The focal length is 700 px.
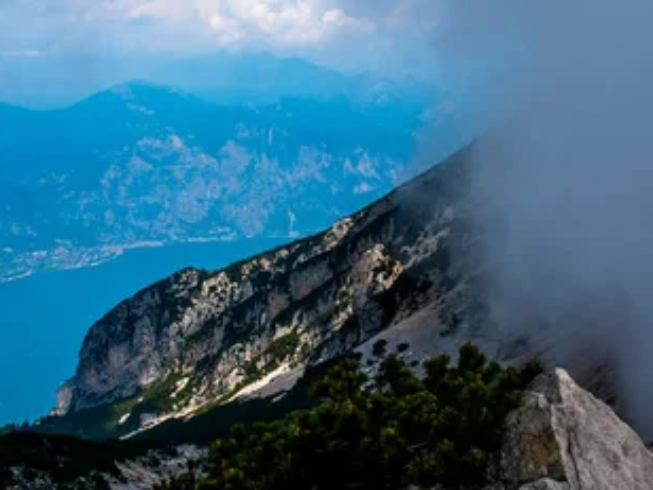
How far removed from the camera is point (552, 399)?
15129 mm

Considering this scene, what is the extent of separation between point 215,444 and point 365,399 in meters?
4.39

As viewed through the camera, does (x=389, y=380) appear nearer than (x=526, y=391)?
No

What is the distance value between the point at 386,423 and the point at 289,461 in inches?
96.9

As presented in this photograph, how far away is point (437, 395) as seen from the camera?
18753mm

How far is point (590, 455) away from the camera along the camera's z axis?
14.6 meters

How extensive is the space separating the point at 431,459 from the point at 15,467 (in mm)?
74191

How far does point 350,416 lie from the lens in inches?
665

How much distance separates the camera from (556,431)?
566 inches

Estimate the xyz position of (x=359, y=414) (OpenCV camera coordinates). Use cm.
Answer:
(78, 399, 1681)

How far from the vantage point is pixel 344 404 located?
1681 cm

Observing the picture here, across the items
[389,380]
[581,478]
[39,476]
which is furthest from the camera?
[39,476]

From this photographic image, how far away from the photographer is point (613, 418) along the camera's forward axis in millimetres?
16467

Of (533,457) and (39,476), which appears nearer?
(533,457)

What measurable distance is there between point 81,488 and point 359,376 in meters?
69.7

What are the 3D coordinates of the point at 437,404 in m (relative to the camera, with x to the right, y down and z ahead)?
(2.79, 3.98, 17.83)

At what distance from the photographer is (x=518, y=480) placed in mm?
14168

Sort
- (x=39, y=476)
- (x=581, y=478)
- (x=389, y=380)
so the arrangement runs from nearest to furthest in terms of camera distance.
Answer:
(x=581, y=478) → (x=389, y=380) → (x=39, y=476)

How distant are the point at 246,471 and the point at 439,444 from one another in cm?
555

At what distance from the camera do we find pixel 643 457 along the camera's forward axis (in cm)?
1597

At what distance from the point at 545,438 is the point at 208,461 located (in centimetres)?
1013

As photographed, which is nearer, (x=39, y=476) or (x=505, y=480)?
(x=505, y=480)

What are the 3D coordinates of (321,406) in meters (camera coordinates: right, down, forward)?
(-0.13, 3.95, 17.47)
